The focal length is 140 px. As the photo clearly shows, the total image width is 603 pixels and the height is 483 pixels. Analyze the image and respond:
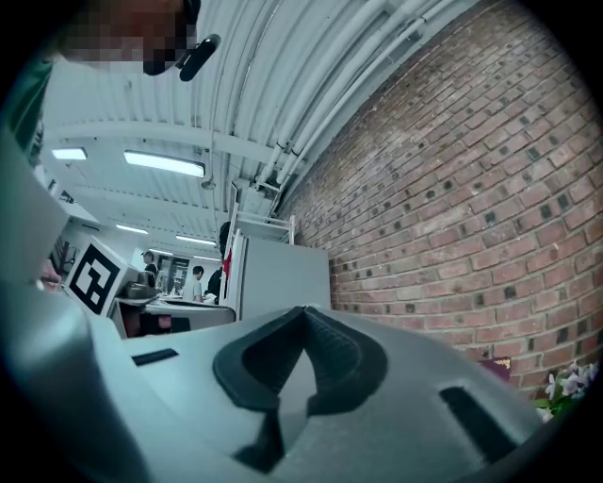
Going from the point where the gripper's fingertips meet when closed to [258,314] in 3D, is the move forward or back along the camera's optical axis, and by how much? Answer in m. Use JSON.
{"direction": "forward", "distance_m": 0.471}

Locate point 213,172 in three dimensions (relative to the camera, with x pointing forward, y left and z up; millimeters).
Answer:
(1982, 1453, 1025)

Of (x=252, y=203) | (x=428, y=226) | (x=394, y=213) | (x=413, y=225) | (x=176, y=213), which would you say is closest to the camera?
(x=428, y=226)

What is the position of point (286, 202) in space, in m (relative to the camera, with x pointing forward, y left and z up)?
(2.109, 0.242, 0.498)

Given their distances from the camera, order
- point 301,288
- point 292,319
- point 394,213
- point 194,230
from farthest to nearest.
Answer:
point 194,230 > point 301,288 > point 394,213 > point 292,319

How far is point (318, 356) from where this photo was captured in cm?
8.1

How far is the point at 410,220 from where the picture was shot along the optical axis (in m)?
0.524

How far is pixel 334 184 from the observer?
108.8cm

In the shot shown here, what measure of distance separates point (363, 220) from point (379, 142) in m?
0.495

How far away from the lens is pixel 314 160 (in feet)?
4.989

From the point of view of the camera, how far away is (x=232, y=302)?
1.758 ft

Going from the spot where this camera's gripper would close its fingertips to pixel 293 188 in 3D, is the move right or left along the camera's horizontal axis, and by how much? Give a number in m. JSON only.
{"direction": "left", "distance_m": 0.129}

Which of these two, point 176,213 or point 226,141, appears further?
point 176,213

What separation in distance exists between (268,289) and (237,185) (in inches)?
74.22

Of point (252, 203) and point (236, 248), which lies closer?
point (236, 248)

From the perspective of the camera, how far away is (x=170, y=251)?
10.472ft

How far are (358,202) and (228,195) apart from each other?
2526mm

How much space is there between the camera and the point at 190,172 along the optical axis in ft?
4.744

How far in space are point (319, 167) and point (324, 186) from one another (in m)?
0.301

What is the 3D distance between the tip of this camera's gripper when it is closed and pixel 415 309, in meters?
0.597

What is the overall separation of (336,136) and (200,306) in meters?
1.505

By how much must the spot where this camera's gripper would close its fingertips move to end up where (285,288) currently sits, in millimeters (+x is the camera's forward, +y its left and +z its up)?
(579, 78, -212)

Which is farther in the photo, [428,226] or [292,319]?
[428,226]

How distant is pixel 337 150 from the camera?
1118 millimetres

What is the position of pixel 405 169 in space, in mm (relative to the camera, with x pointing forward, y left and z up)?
(559, -490, 315)

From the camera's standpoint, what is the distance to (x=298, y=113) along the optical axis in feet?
3.132

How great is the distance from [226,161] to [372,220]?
215.0cm
